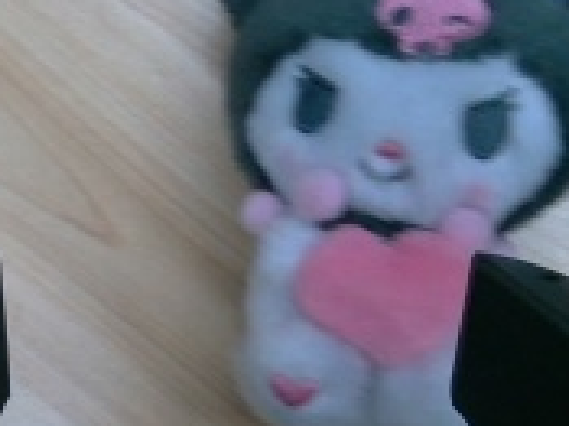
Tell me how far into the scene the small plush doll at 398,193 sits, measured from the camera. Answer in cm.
13.5cm
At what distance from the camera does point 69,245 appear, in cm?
16.9cm
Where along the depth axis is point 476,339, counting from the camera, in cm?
9.8cm
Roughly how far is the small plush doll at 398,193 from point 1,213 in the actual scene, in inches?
3.8in
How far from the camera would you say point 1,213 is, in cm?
16.7cm
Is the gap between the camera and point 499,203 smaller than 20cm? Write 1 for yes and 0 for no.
1
